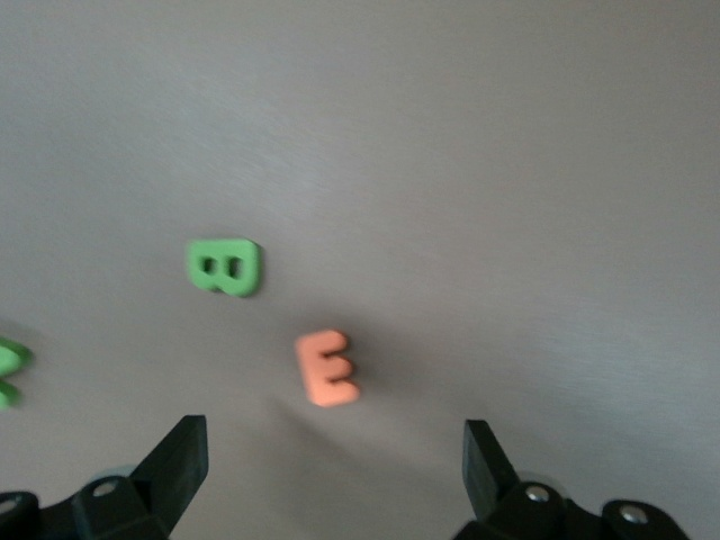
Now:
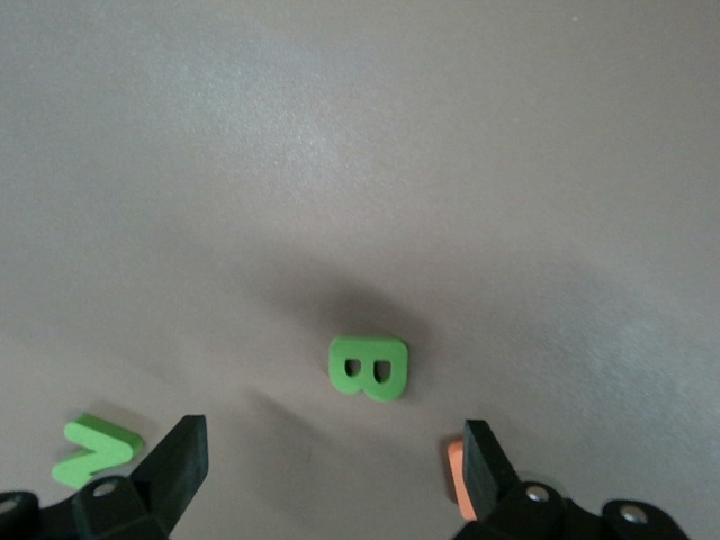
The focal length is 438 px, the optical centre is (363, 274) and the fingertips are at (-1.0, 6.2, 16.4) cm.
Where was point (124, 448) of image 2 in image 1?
[10, 356]
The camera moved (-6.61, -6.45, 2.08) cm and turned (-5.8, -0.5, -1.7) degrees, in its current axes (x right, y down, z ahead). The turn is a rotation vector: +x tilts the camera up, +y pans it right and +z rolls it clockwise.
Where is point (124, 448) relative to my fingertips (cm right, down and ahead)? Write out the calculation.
Match in image 1: (10, 356)
Lens distortion: small
With the camera's turn undone = (10, 356) rotated by (5.8, 0.5, 1.7) degrees = (19, 300)
Disparity in y = 300 - 448 = -148 px
Pixels from centre = 300 - 274 = 26 px
Depth = (focal length * move down - pixels from centre * move ahead) / disparity = (438 * (-6.45) - 26 * 2.08) / (-148) = (-2825.1 - 54.08) / (-148) = -2879.18 / (-148) = 19.5 cm
Right of the camera ≈ -10.8 cm
Down from the camera ≈ 7.8 cm
From the fingertips = (right, down, depth) - fingertips = (-10.8, 7.8, 19.5) - (-1.0, 6.2, 16.4) = (-9.8, 1.6, 3.1) cm
Between the fingers? no
